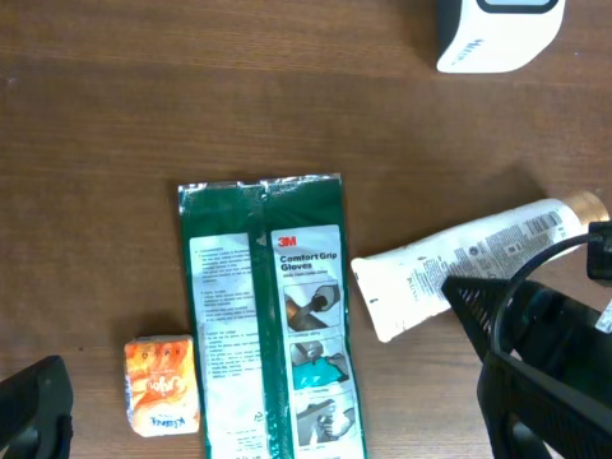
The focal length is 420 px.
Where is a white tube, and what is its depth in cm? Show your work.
Position in the image: (482, 249)
Endpoints: (366, 301), (606, 211)
Span in pixels = √((606 - 366)² + (301 - 211)²) = 256 px
Real span ≈ 22.9 cm
Depth = focal length · real span / span in pixels = 420 · 22.9 / 256 = 37.6 cm
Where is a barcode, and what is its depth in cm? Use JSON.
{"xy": [541, 223], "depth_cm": 35.9}
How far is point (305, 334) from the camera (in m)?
0.348
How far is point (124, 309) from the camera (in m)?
0.350
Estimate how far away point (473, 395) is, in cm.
38.0
